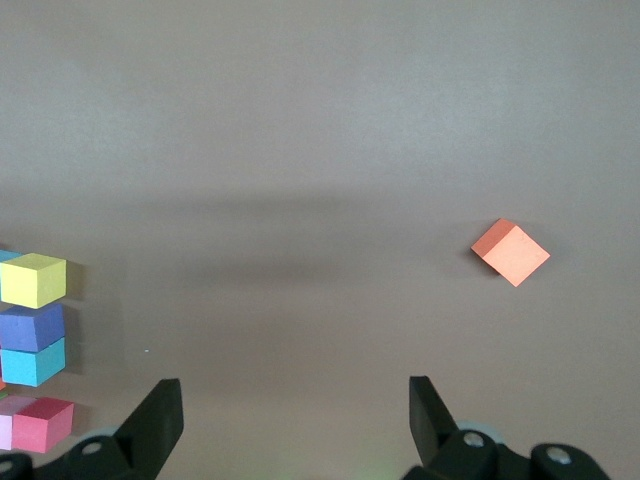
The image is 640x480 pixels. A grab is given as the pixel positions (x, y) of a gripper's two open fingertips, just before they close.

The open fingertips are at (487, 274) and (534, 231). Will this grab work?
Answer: Yes

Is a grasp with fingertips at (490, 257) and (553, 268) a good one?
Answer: No

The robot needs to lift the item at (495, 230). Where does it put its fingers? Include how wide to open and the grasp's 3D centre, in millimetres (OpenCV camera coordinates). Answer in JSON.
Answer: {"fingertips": [[487, 268], [527, 231]], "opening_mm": 72, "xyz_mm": [256, 12, 533]}

